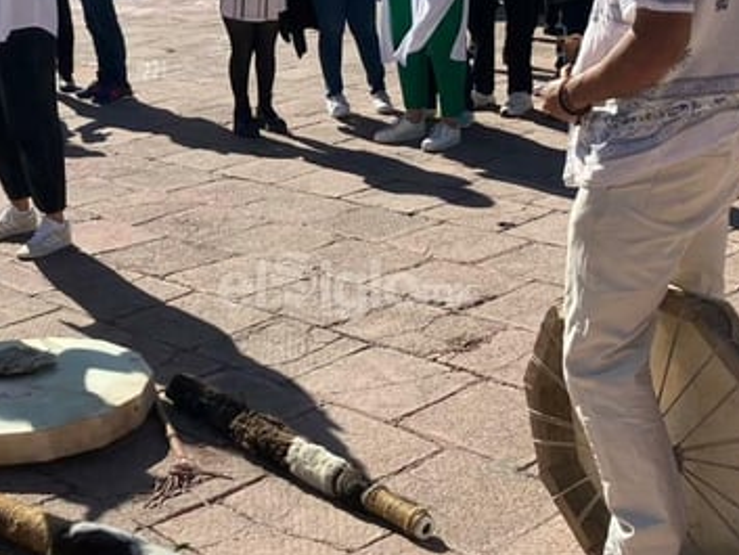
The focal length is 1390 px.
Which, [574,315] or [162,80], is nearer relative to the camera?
[574,315]

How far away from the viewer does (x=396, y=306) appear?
202 inches

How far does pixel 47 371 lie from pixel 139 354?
400 mm

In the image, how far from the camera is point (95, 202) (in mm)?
6614

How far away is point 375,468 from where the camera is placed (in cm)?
392

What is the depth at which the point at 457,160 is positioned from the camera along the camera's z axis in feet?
23.8

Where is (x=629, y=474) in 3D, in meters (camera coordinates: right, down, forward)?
(0.53, 0.40, 3.00)

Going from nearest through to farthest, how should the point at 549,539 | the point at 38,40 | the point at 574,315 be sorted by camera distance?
1. the point at 574,315
2. the point at 549,539
3. the point at 38,40

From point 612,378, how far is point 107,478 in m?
1.57

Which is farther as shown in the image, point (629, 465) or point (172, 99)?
point (172, 99)

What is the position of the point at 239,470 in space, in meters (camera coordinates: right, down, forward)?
(-0.36, 0.53, 3.92)

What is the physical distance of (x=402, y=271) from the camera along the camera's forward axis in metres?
5.54

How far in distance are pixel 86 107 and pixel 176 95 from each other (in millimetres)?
633

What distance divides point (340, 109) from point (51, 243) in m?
2.84

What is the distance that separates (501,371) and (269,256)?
1.51 m

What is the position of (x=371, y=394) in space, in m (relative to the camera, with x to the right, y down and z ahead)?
(0.00, 0.36, 4.39)

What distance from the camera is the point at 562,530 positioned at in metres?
3.60

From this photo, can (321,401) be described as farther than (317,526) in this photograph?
Yes

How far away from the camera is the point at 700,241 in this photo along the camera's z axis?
2917mm

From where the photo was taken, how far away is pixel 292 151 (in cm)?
750

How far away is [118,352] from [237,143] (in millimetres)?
3466

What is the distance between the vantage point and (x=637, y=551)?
3.07 metres

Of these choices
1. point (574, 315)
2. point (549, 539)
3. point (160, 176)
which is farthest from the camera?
point (160, 176)
